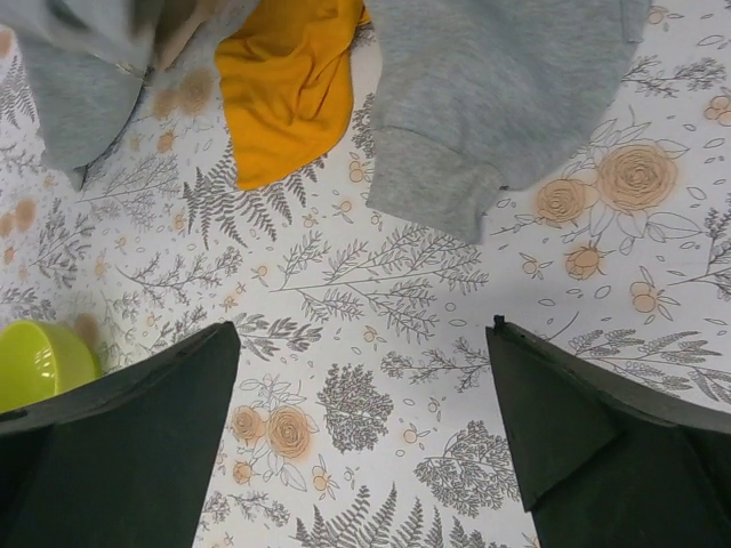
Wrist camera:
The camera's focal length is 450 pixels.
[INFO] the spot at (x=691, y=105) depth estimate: 0.241 m
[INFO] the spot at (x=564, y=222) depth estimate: 0.264 m
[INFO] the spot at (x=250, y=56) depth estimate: 0.365 m
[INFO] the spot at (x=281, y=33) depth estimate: 0.356 m
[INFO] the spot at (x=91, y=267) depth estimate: 0.453 m
